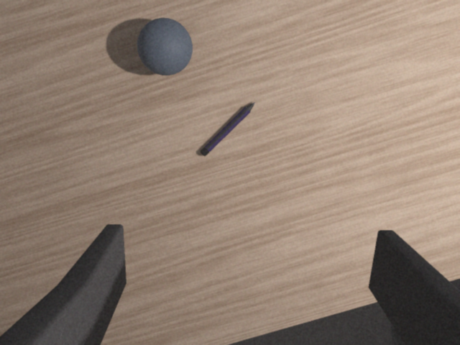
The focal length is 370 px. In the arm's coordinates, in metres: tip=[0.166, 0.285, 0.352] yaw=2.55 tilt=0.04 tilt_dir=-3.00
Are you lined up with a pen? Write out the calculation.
Pen: at (226, 129)
Spot straight below the gripper: (220, 112)
Offset right in the picture ≈ 0.009 m
Offset up in the picture ≈ -0.018 m
Picture right, in the arm's axes = (cos(yaw), sin(yaw)) = (cos(2.55), sin(2.55)) = (-0.830, 0.558)
Picture up, in the arm's axes = (-sin(yaw), cos(yaw)) = (-0.558, -0.830)
Move = offset right · picture right + offset up · picture up = 0.009 · (-0.830, 0.558) + (-0.018) · (-0.558, -0.830) = (0.003, 0.020) m
Goal = tip + move = (0.166, 0.285) + (0.003, 0.020) = (0.169, 0.305) m
Distance to move = √(0.003² + 0.020²) = 0.02022 m
Lined up (within 0.02 m)? 0.02022 ≥ 0.02, so no
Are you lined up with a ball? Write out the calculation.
Ball: at (164, 46)
Spot straight below the gripper: (220, 112)
Offset right in the picture ≈ -0.056 m
Offset up in the picture ≈ 0.069 m
Picture right, in the arm's axes = (cos(yaw), sin(yaw)) = (cos(2.55), sin(2.55)) = (-0.830, 0.558)
Picture up, in the arm's axes = (-sin(yaw), cos(yaw)) = (-0.558, -0.830)
Move = offset right · picture right + offset up · picture up = -0.056 · (-0.830, 0.558) + 0.069 · (-0.558, -0.830) = (0.008, -0.089) m
Goal = tip + move = (0.166, 0.285) + (0.008, -0.089) = (0.174, 0.196) m
Distance to move = √(0.008² + (-0.089)²) = 0.089 m
Lined up (within 0.02 m)? 0.089 ≥ 0.02, so no
